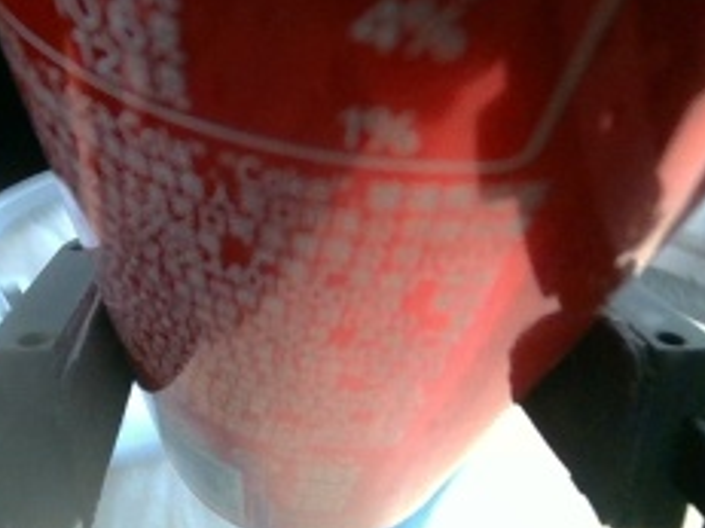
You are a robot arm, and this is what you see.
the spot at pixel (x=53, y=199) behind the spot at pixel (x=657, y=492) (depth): 22.8 centimeters
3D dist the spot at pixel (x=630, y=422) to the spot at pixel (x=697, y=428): 0.6 centimeters
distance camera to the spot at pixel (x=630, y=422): 7.6 centimeters
